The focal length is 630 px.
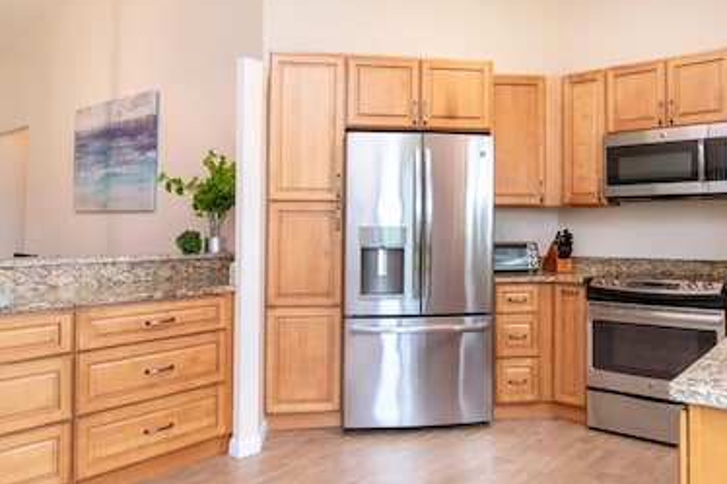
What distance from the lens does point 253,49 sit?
12.8ft

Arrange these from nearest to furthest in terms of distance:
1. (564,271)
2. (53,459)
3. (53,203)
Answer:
(53,459) < (564,271) < (53,203)

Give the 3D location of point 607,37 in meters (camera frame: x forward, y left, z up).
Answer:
(4.18, -1.68, 1.41)

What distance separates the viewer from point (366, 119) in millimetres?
3602

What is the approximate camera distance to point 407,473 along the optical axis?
9.86 feet

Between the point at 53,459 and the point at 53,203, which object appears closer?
the point at 53,459

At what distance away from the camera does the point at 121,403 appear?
9.45ft

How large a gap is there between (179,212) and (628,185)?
9.78 feet

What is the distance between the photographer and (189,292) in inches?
125

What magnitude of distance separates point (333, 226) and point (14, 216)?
472cm

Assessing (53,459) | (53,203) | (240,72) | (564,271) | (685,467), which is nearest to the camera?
(685,467)

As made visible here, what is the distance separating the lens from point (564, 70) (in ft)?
14.3

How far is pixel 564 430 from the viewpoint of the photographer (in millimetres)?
3600

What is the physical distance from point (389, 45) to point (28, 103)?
406 centimetres

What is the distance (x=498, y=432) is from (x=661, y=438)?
34.2 inches

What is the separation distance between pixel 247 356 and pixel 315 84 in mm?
1546

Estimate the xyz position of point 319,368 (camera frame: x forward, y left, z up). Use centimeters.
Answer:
(360, 24, -71)

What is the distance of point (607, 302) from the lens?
3.54 meters

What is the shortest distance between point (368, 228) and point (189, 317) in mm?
1055

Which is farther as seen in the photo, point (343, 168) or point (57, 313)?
point (343, 168)

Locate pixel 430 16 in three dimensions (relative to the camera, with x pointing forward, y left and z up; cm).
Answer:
(416, -46, 152)

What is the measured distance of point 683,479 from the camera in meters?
1.07

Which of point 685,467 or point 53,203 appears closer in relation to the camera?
point 685,467
